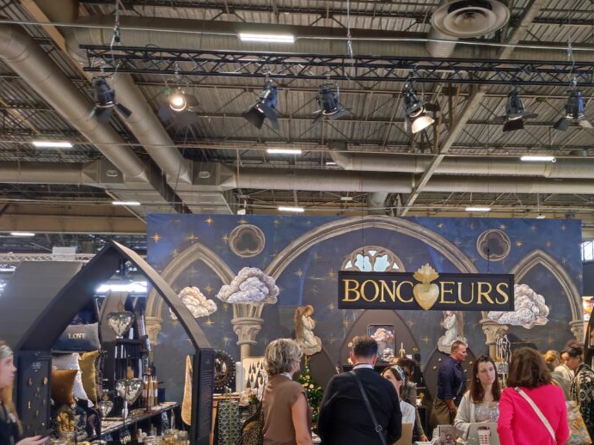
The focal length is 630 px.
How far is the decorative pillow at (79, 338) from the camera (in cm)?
530.0
